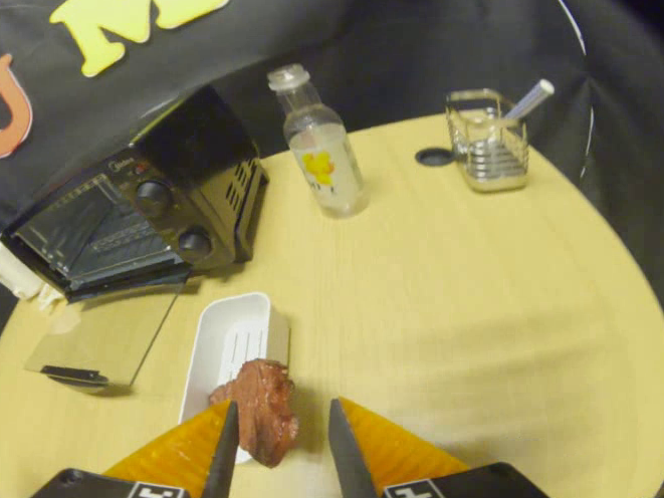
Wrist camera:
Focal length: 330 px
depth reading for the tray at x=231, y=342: 26.5 cm.
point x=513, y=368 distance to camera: 19.2 cm.
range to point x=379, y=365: 23.0 cm.
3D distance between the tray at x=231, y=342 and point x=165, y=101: 55.4 cm.
